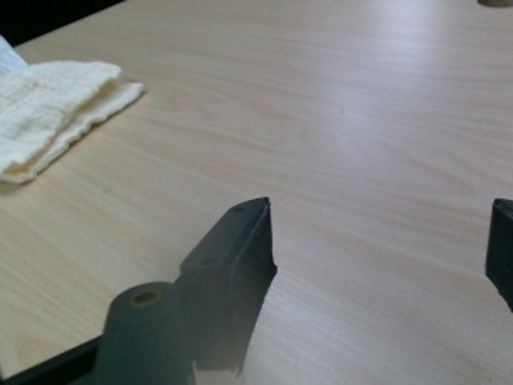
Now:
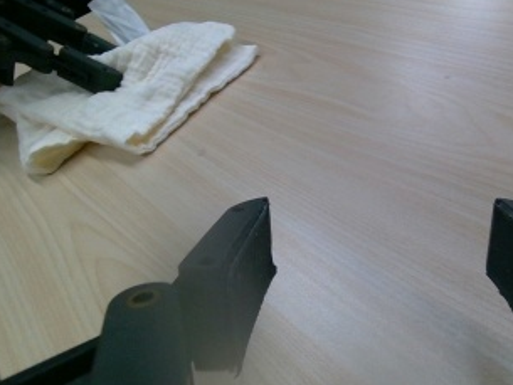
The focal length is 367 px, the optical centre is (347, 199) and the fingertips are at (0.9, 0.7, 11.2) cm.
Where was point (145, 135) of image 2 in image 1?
[24, 164]
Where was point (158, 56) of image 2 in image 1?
[35, 89]
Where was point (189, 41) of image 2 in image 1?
[71, 78]
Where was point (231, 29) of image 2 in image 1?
[117, 69]
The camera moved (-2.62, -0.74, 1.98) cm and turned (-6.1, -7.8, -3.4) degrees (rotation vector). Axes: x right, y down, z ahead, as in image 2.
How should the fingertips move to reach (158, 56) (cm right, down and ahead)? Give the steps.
Match in image 1: (35, 89)
Lens distortion: too large to triangulate
Depth by eye ≈ 28.0 cm
Right of the camera ≈ -14.5 cm
Down from the camera ≈ -11.1 cm
Offset = (right, down, depth) − fingertips = (-14.5, -11.1, 28.0) − (0.9, 0.7, 11.2) = (-15.4, -11.8, 16.8) cm
Would closing now pinch that exact spot? no
